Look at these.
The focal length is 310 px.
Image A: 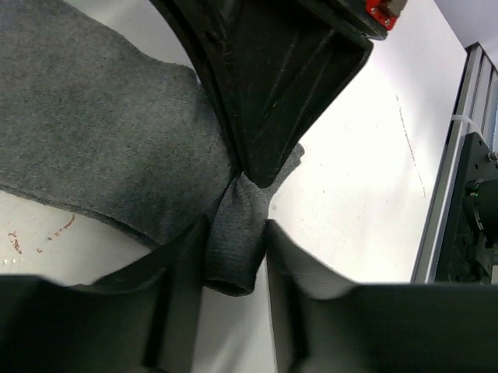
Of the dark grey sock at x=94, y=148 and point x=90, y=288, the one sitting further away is the dark grey sock at x=94, y=148.
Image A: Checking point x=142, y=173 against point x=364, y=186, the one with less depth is point x=142, y=173.
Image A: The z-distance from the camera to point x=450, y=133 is 13.6 inches.
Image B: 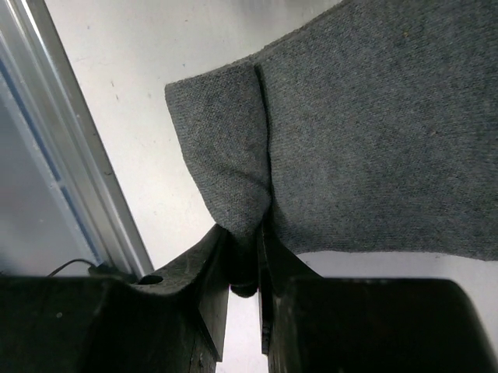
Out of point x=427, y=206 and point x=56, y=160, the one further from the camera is point x=56, y=160.
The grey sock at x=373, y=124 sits 3.9 inches from the camera.
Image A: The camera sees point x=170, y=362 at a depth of 3.2 inches.
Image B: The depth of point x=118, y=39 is 5.9 inches.
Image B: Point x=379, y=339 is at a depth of 1.2 inches.
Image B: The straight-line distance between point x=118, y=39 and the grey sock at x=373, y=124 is 5.1 inches.
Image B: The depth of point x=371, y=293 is 1.3 inches.
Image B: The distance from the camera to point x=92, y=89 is 7.1 inches.
